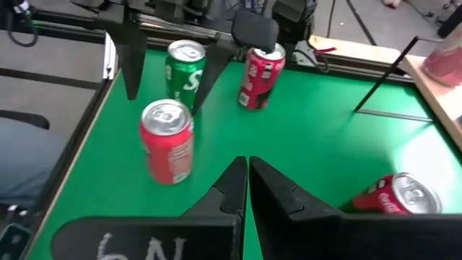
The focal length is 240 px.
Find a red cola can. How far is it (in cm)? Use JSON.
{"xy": [166, 125], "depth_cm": 26.4}
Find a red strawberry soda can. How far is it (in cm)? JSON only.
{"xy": [398, 195], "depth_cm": 25.6}
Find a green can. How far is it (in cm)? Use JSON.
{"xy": [185, 61], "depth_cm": 33.9}
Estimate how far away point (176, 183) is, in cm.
35.0
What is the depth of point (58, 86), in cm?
142.7
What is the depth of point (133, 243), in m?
0.037
